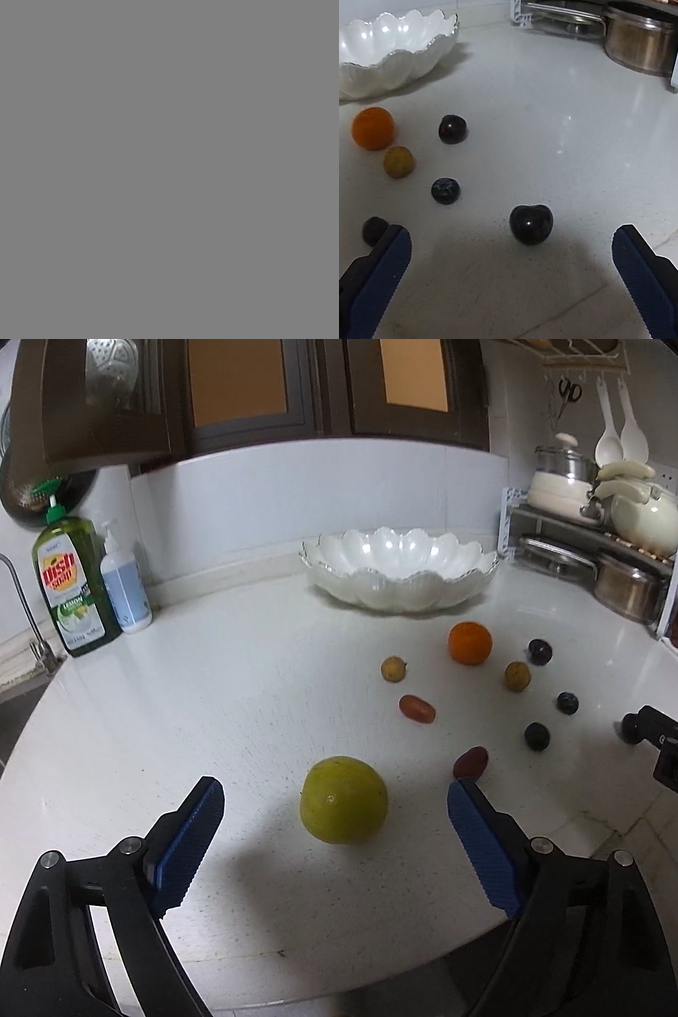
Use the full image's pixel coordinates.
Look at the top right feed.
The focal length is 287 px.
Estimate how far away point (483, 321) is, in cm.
14.4
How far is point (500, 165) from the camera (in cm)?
25.2
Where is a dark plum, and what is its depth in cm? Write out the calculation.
Pixel: (531, 224)
Endpoints: (509, 226), (553, 224)
Apparent span = sqrt((553 - 509)^2 + (226 - 224)^2) = 44 px
True span ≈ 2.9 cm
Depth = focal length * true span / apparent span = 287 * 2.9 / 44 = 18.9 cm
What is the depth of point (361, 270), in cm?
7.4
